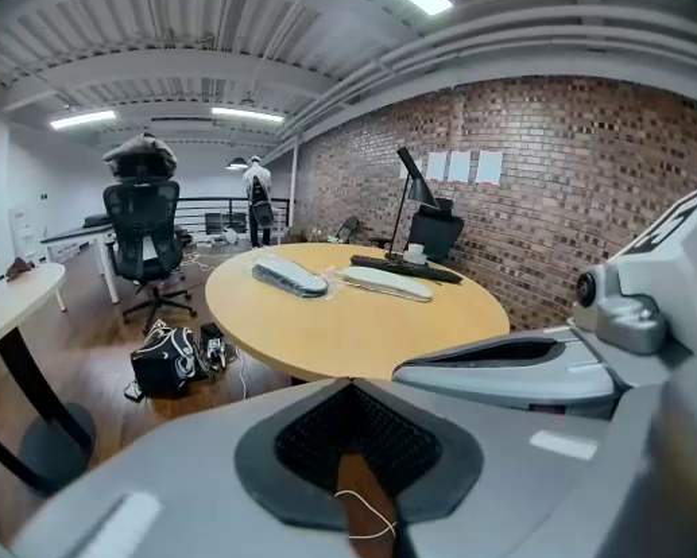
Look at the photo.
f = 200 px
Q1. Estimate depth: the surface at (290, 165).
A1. 4.73 m

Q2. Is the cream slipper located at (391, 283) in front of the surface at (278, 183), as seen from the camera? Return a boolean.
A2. true

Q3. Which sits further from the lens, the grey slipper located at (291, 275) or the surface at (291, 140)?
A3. the surface at (291, 140)

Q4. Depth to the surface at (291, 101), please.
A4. 3.14 m

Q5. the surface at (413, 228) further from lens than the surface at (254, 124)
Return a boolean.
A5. false

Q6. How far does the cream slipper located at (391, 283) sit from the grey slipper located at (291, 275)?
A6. 0.28 m

